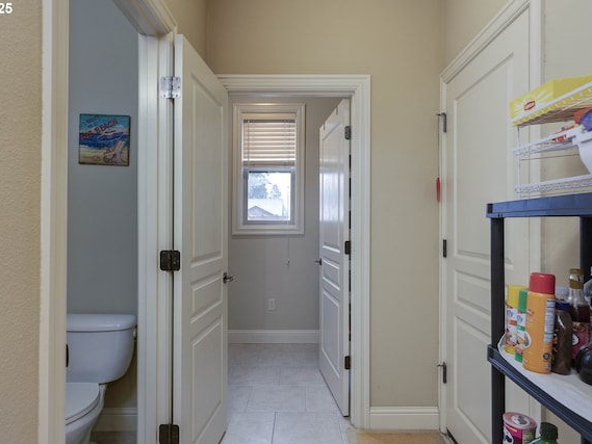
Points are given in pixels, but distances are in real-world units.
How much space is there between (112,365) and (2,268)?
1.44 m

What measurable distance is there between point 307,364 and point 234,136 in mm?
2327

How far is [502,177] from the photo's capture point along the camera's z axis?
59.3 inches

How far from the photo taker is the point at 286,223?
3.73m

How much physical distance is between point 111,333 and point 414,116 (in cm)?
215

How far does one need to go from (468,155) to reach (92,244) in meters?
2.16

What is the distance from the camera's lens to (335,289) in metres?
2.50

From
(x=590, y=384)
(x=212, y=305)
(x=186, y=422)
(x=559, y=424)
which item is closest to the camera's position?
(x=590, y=384)

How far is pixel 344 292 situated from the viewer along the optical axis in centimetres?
226

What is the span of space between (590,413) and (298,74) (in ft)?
6.69

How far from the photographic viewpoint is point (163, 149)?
4.98 feet

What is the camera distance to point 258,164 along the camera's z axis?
3.73 m

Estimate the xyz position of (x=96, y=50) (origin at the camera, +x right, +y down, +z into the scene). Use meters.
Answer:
(-1.18, -1.02, 2.12)

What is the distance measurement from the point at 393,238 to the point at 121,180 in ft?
5.50

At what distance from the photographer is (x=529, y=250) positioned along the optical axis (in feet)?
4.32

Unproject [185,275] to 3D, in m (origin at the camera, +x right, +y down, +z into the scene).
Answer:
(-0.48, 0.23, 1.56)

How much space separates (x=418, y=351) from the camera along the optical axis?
215cm

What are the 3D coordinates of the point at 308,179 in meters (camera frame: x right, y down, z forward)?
(0.13, -0.44, 3.70)

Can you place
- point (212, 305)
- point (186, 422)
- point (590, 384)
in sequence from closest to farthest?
1. point (590, 384)
2. point (186, 422)
3. point (212, 305)

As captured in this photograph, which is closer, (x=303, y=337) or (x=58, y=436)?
(x=58, y=436)

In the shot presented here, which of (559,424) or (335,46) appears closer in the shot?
(559,424)

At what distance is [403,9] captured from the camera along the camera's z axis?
217 centimetres

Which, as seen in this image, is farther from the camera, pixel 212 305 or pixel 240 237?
pixel 240 237
